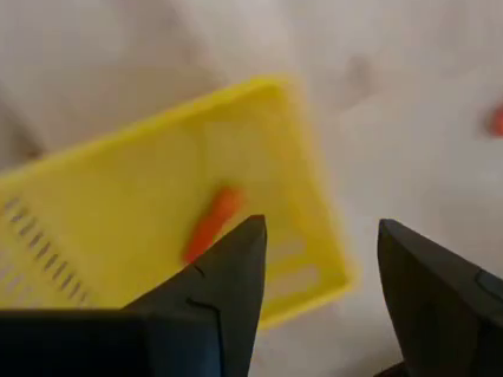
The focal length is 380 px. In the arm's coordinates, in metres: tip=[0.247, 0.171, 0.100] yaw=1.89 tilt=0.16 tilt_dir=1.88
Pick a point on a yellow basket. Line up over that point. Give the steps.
Yellow basket: pixel (266, 129)
Spot straight below the gripper: (293, 160)
Offset right in the picture ≈ -0.007 m
Offset up in the picture ≈ 0.001 m
Picture right, in the arm's axes = (cos(yaw), sin(yaw)) = (cos(1.89), sin(1.89)) = (-0.314, 0.949)
Picture up, in the arm's axes = (-sin(yaw), cos(yaw)) = (-0.949, -0.314)
Move = offset right × picture right + offset up × picture up = -0.007 × (-0.314, 0.949) + 0.001 × (-0.949, -0.314) = (0.001, -0.007) m
Goal = tip + move = (0.247, 0.171) + (0.001, -0.007) = (0.248, 0.164) m
Length of the move = √(0.001² + (-0.007)²) = 0.007 m
Lined up before moving (within 0.02 m)? 0.007 < 0.02, so yes
